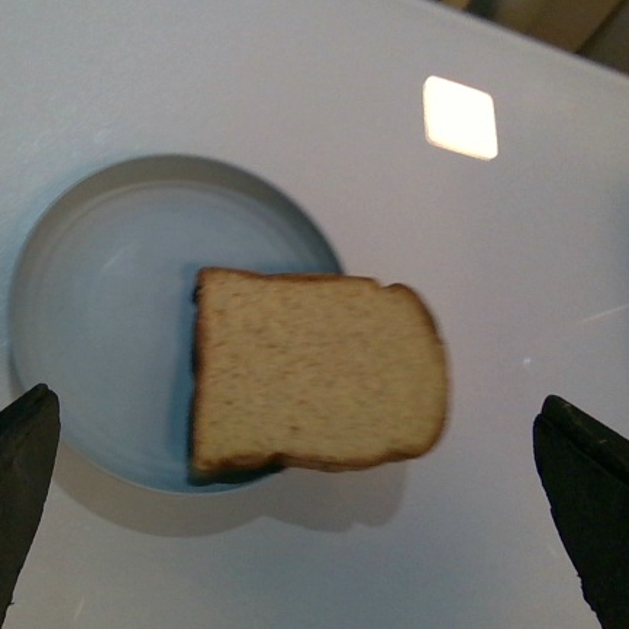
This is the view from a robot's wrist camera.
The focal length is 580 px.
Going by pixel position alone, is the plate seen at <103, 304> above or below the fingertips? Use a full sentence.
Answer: The plate seen at <103, 304> appears above the fingertips in the image.
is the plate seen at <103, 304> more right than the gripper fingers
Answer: No
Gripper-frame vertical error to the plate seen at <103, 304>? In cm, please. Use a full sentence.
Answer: The TCP, moving up or down in the gripper frame to center on the plate seen at <103, 304>, needs to go 10.1 cm down.
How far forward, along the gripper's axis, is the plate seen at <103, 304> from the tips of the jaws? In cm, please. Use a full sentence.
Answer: For the fingertips to be even with the plate seen at <103, 304>, the arm must advance 20.0 cm.
